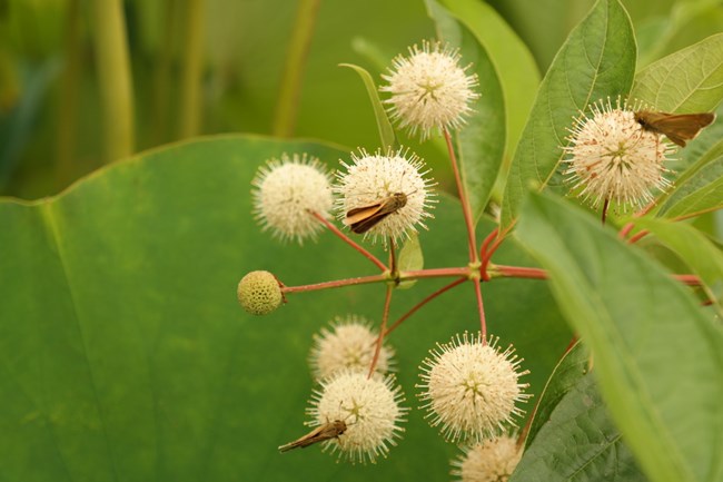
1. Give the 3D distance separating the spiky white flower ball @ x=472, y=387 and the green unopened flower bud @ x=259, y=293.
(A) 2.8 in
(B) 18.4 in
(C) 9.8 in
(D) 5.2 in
(A) 2.8 in
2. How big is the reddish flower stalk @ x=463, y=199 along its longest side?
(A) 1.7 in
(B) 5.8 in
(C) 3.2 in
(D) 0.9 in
(A) 1.7 in
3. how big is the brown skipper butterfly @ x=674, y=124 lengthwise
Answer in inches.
0.8 in
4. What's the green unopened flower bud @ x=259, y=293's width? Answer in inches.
0.5 in
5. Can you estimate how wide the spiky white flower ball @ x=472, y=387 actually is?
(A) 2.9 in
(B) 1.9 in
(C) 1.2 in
(C) 1.2 in
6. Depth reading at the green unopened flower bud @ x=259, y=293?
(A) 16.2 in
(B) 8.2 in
(A) 16.2 in
